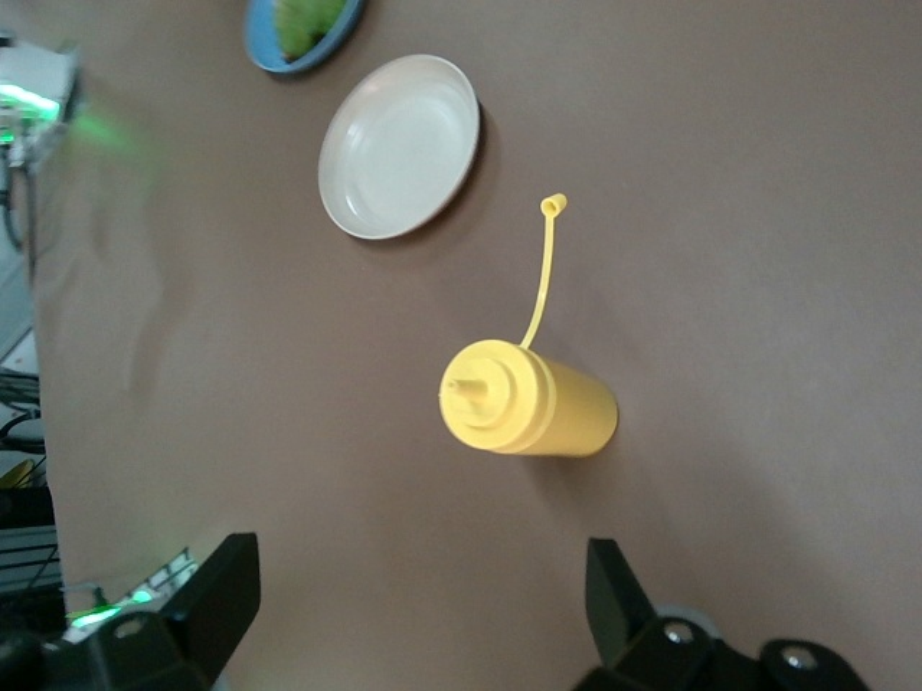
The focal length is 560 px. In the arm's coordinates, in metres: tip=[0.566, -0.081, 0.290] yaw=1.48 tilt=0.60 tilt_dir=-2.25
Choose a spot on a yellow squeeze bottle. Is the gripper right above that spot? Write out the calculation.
Yellow squeeze bottle: at (510, 399)
Spot straight below the gripper: (642, 495)
Gap right in the picture ≈ -0.027 m
Gap up in the picture ≈ 0.059 m
Picture right, in the arm's axes = (cos(yaw), sin(yaw)) = (cos(1.48), sin(1.48)) = (0.091, 0.996)
Picture up, in the arm's axes = (-sin(yaw), cos(yaw)) = (-0.996, 0.091)
Move = gap right × picture right + gap up × picture up = -0.027 × (0.091, 0.996) + 0.059 × (-0.996, 0.091) = (-0.061, -0.022) m
Goal = tip + move = (0.566, -0.081) + (-0.061, -0.022) = (0.505, -0.103) m
Distance to move = √((-0.061)² + (-0.022)²) = 0.065 m
Lined up (within 0.02 m)? 0.065 ≥ 0.02, so no
